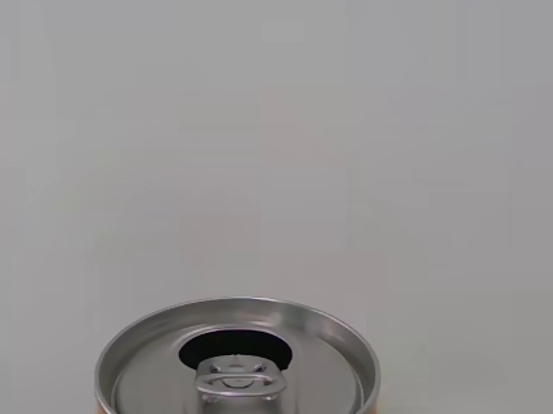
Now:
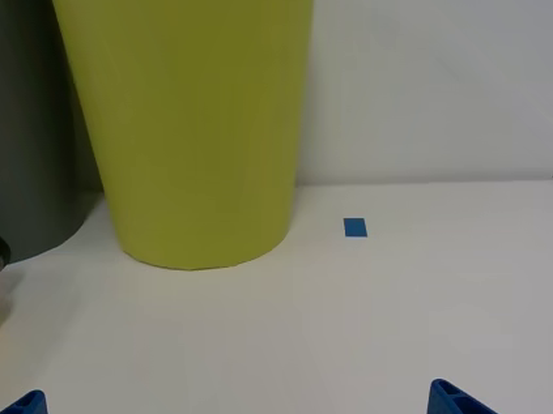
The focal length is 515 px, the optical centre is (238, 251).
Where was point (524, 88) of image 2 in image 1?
out of view
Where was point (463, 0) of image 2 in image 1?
out of view
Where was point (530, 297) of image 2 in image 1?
out of view
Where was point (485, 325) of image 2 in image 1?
out of view
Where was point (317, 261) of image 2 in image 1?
out of view
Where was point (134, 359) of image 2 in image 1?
out of view
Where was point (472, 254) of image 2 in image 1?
out of view
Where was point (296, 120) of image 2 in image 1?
out of view
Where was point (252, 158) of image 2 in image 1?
out of view
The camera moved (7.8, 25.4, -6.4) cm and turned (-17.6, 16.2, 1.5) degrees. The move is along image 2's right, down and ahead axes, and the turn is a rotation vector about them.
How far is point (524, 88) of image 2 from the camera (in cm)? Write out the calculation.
In image 1: out of view, so can't triangulate
Depth ≈ 48.9 cm
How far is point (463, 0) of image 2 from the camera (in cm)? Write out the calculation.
In image 1: out of view, so can't triangulate
Depth ≈ 45.3 cm
